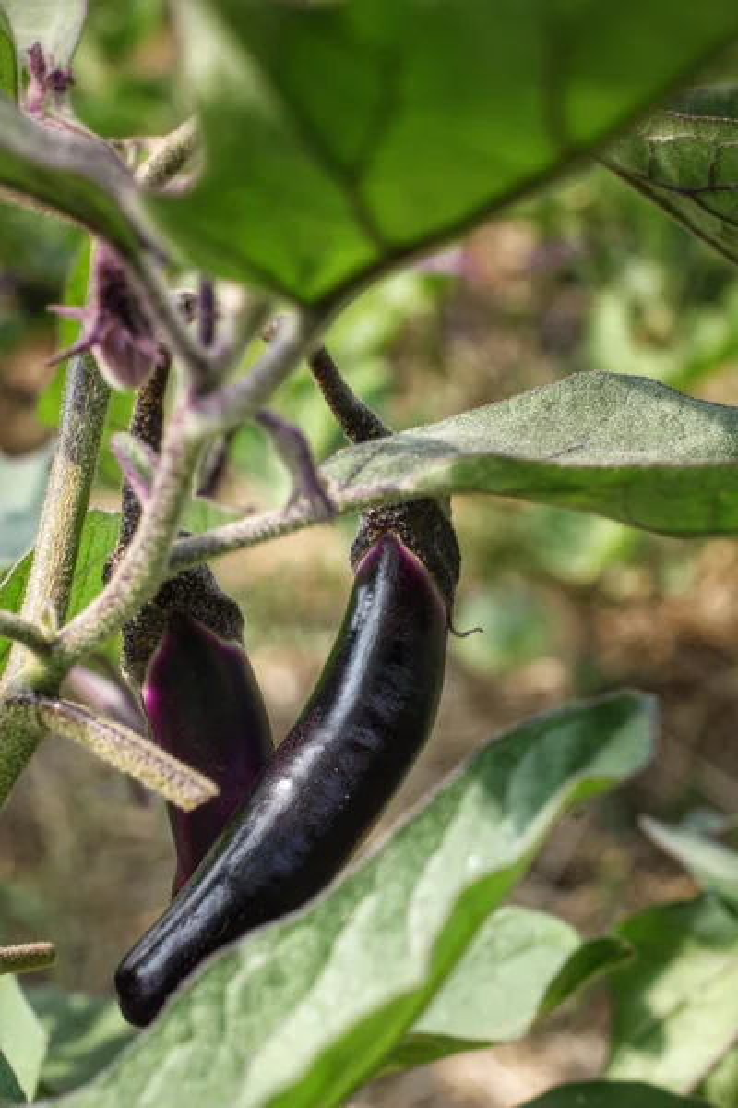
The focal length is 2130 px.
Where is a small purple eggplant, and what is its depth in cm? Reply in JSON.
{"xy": [312, 776], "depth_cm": 48.4}
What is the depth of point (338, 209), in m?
0.41
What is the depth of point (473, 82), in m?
0.38
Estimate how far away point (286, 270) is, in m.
0.41
